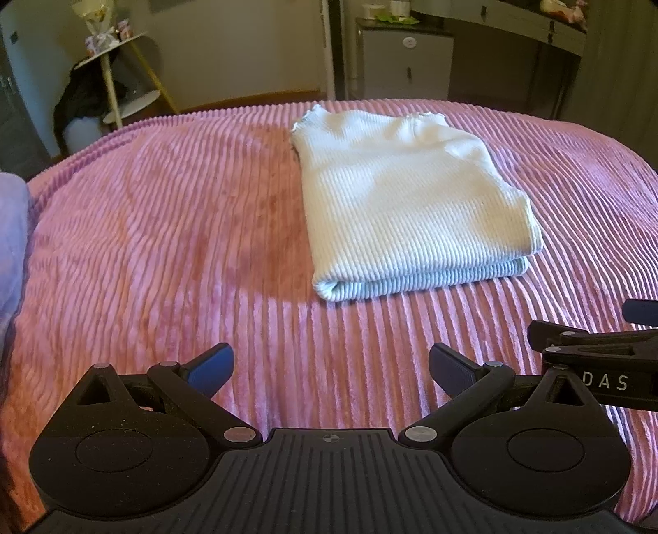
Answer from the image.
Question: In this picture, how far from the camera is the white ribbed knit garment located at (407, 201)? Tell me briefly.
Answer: Its depth is about 0.240 m.

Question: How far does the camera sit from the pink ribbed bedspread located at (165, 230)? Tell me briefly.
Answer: That's 0.302 m.

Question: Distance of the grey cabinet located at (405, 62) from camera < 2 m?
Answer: Yes

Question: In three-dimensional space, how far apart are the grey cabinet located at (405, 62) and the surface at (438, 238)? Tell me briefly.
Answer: About 1.267 m, straight-line.

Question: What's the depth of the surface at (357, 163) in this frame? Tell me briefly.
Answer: 0.279 m.

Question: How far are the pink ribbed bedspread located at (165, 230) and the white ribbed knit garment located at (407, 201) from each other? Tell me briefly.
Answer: About 0.252 m.

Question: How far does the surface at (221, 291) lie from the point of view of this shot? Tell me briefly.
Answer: Maybe 0.244 m.

